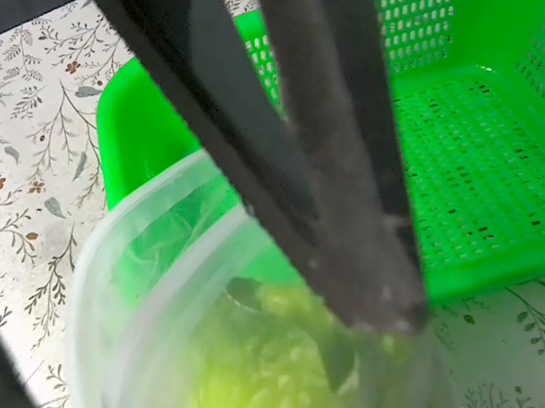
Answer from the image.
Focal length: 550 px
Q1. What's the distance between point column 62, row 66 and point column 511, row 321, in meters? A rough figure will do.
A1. 0.49 m

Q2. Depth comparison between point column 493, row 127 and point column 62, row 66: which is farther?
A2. Point column 62, row 66

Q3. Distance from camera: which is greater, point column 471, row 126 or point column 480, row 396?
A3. Point column 471, row 126

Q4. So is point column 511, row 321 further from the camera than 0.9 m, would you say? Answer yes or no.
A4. No

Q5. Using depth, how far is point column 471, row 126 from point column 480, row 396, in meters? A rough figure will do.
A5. 0.21 m

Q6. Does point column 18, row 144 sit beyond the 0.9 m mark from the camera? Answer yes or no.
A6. No

